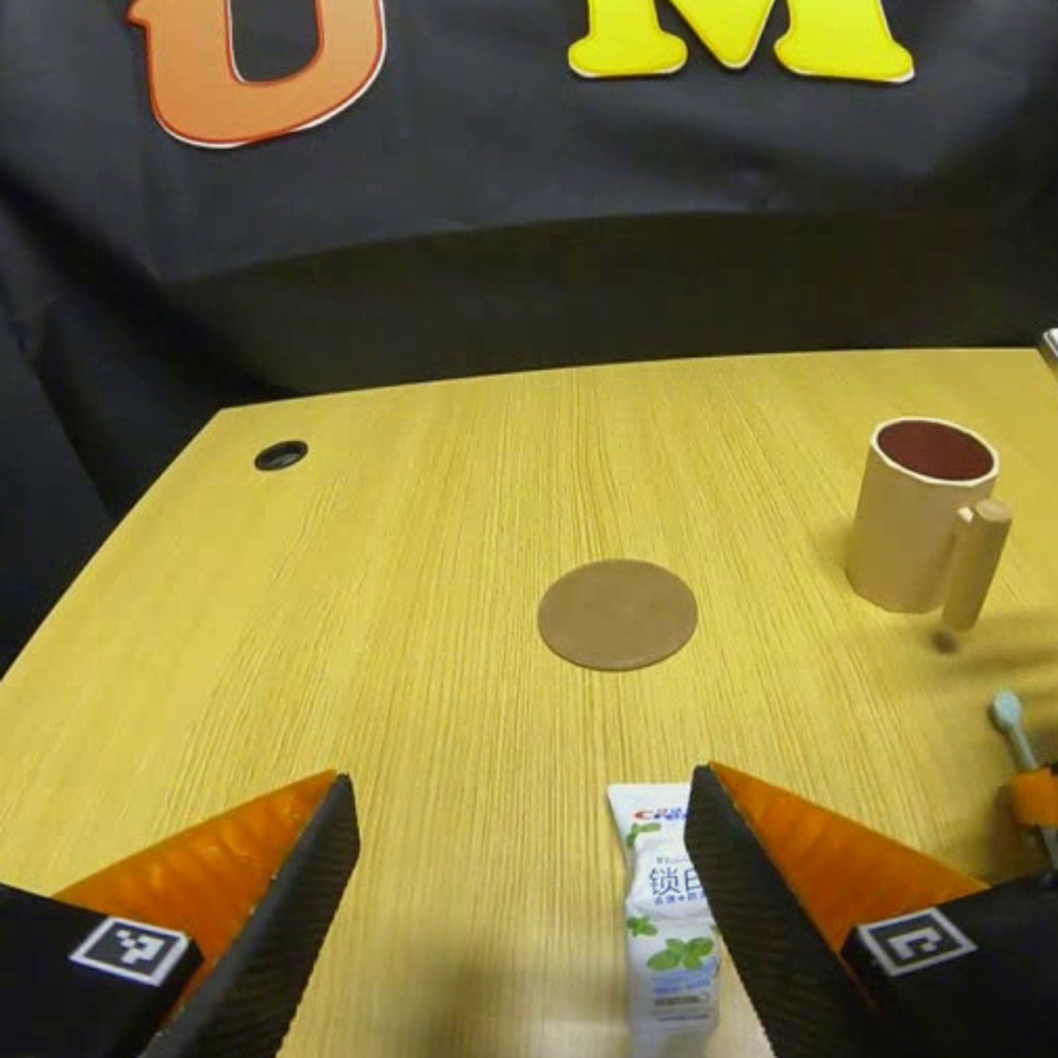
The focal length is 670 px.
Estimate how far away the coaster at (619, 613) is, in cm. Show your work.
Real size ≈ 8.0 cm
Edge pixels: (538, 615), (697, 615)
Apparent size = 697 - 538 = 159 px
Depth = focal length · real size / apparent size = 670 · 8.0 / 159 = 33.7 cm
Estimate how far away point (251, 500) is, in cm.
46.2
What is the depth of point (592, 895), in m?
0.21
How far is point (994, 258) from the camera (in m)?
0.54
